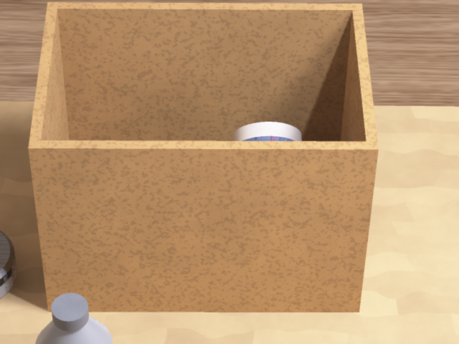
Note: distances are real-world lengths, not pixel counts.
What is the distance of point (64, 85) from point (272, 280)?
28.9 centimetres

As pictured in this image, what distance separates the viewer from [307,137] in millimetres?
1489

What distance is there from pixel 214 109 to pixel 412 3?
4.507ft

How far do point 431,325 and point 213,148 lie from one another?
304 mm

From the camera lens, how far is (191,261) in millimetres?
1337

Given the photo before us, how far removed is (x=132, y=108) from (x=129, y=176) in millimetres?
212

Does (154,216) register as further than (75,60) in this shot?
No

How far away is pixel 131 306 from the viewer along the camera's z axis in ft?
4.537

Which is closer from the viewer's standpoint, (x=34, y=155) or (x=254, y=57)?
(x=34, y=155)

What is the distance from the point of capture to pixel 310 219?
1.298m

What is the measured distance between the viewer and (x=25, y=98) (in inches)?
100.59

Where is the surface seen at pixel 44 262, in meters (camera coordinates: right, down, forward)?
(-0.171, 0.084, 1.337)

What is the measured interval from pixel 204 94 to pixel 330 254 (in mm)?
225

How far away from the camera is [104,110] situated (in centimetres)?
146.0

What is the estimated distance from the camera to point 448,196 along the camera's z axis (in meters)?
1.504

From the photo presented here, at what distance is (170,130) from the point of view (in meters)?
1.481

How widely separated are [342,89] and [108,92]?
23.4cm

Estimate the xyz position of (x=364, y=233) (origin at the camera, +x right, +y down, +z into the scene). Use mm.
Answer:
(123, 56, 1312)

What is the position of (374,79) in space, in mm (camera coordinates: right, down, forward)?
(262, -166, 2600)

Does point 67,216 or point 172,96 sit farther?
point 172,96

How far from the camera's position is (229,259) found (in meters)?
1.336
